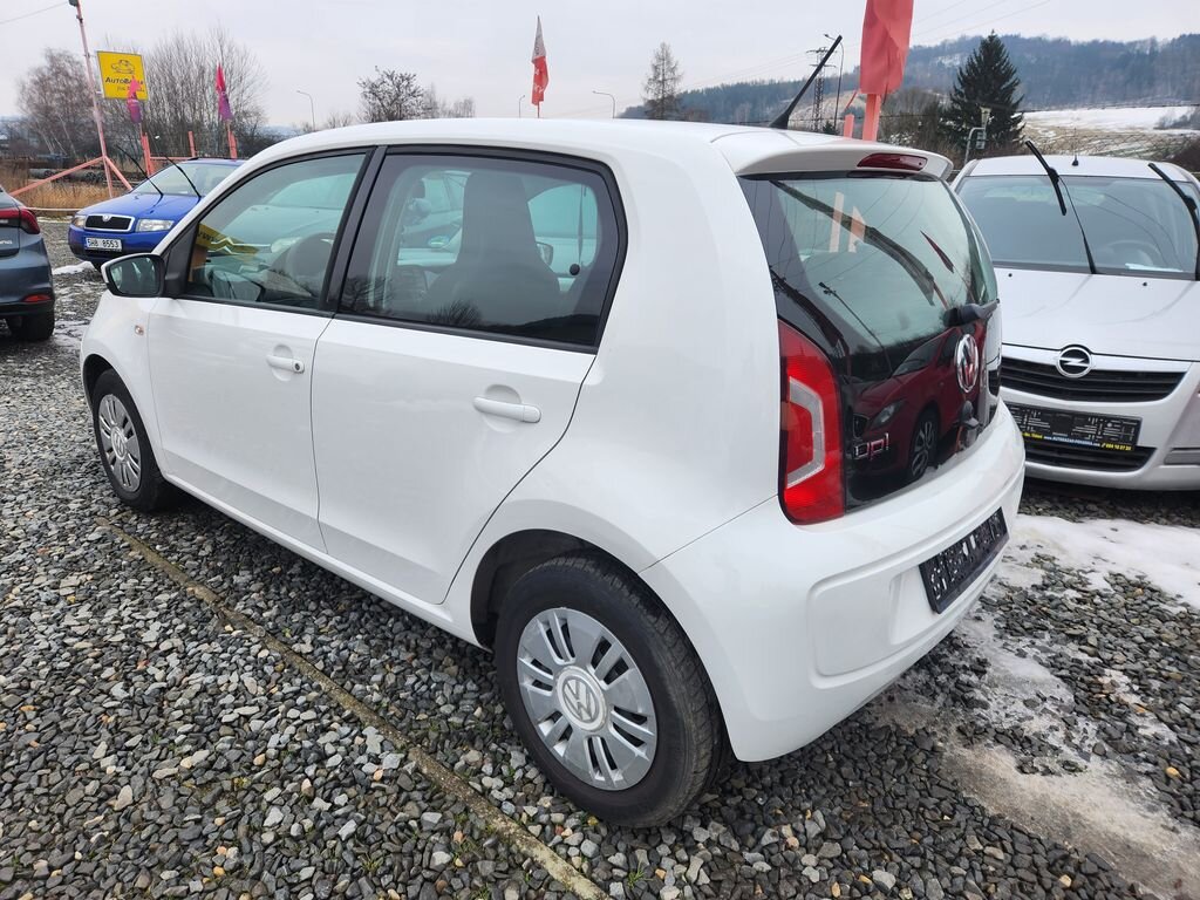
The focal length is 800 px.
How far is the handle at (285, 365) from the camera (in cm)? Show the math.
Opposite edges: (266, 360), (304, 368)
True span ≈ 9.9 cm
Span in pixels = √((304 − 266)² + (368 − 360)²) = 39 px
Distance = focal length × true span / span in pixels = 800 × 9.9 / 39 = 203.1 cm
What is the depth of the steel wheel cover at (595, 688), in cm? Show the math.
Opposite edges: (544, 610), (629, 788)
True span ≈ 40.0 cm
Span in pixels = √((629 − 544)² + (788 − 610)²) = 197 px
Distance = focal length × true span / span in pixels = 800 × 40.0 / 197 = 162.4 cm
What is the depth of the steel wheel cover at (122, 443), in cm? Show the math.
Opposite edges: (110, 394), (128, 492)
True span ≈ 38.7 cm
Span in pixels = √((128 − 110)² + (492 − 394)²) = 100 px
Distance = focal length × true span / span in pixels = 800 × 38.7 / 100 = 309.6 cm
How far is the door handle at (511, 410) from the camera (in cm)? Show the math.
Opposite edges: (473, 402), (541, 417)
True span ≈ 13.5 cm
Span in pixels = √((541 − 473)² + (417 − 402)²) = 70 px
Distance = focal length × true span / span in pixels = 800 × 13.5 / 70 = 154.3 cm
